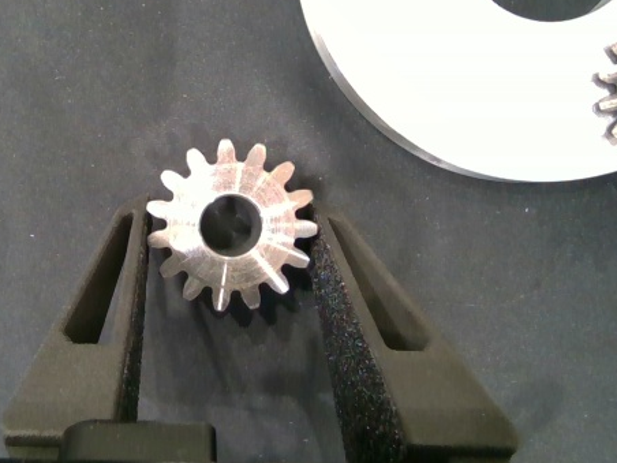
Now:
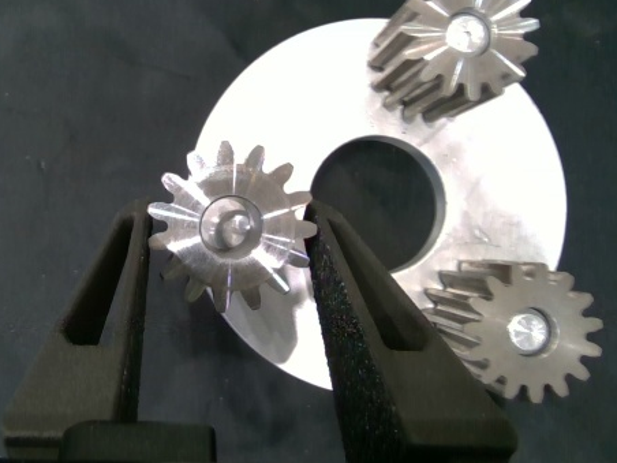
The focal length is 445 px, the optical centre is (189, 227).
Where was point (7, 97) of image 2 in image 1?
out of view
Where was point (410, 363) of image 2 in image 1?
on the gripper
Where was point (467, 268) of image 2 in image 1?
out of view
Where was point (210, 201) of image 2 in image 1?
moved
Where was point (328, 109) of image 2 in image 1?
out of view
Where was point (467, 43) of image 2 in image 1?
out of view
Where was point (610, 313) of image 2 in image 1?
out of view
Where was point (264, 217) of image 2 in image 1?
moved
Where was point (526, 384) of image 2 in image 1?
out of view
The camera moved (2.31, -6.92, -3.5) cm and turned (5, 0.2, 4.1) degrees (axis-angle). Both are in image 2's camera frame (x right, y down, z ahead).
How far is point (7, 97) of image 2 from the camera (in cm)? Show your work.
In image 1: out of view, so can't triangulate
Depth by eye ≈ 17.0 cm
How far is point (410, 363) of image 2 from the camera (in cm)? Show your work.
In image 1: it moves with the camera, so can't triangulate
Depth by eye ≈ 7.4 cm
